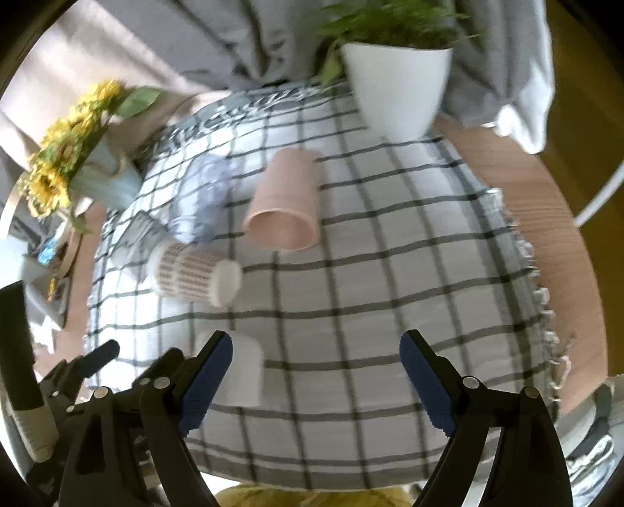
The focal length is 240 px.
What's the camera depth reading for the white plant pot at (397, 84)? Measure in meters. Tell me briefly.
Approximately 0.21 m.

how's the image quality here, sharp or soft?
It's a bit soft and low-res, with bright, slightly washed-out areas on the left.

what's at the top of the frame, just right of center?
A green plant in a white pot

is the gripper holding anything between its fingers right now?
No, nothing is gripped between the fingers.

